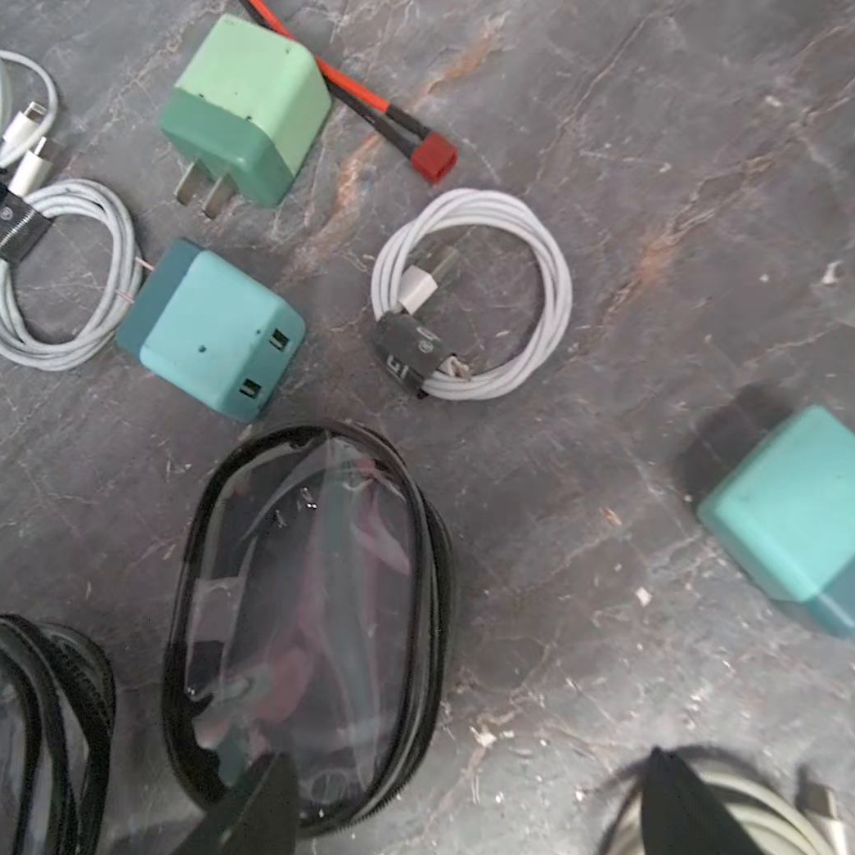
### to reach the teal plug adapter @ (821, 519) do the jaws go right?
Yes

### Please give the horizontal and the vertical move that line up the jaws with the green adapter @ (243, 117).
7.2cm to the left and 10.5cm up, roughly.

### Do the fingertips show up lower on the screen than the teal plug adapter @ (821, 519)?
Yes.

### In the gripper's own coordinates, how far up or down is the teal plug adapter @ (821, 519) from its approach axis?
About 1.3cm up.

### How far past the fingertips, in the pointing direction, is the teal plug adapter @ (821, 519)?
6.2cm or so.

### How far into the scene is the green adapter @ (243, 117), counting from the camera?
About 18.3cm from the camera.

